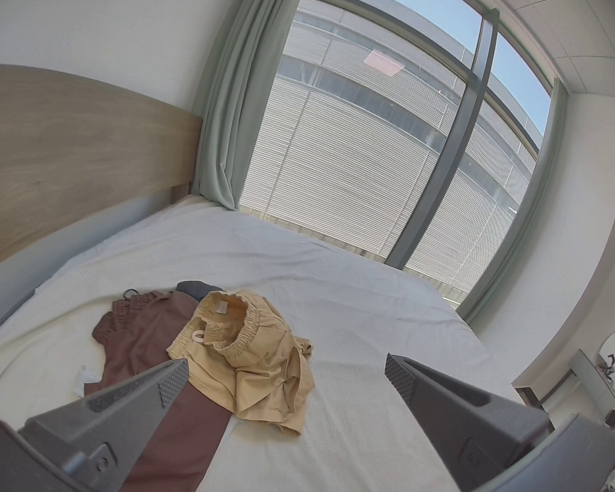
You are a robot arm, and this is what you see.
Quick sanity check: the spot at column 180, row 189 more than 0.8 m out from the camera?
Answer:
Yes
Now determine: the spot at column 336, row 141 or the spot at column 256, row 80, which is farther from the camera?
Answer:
The spot at column 336, row 141 is further.
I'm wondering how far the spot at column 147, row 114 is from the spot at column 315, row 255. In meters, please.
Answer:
~0.997 m
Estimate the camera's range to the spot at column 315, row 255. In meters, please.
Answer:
About 1.134 m from the camera.
